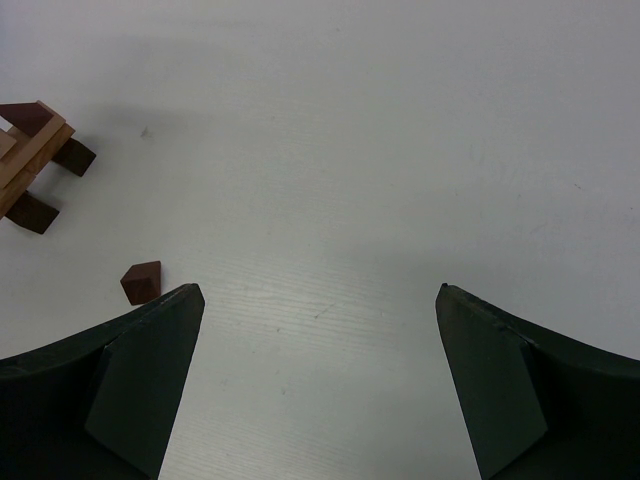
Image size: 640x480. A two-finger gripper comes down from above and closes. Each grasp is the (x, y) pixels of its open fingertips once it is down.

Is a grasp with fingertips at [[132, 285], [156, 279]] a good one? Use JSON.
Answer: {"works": false, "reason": "too_narrow"}

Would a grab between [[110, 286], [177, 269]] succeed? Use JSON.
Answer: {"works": true}

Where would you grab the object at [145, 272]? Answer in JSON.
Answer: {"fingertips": [[118, 286], [170, 275]]}

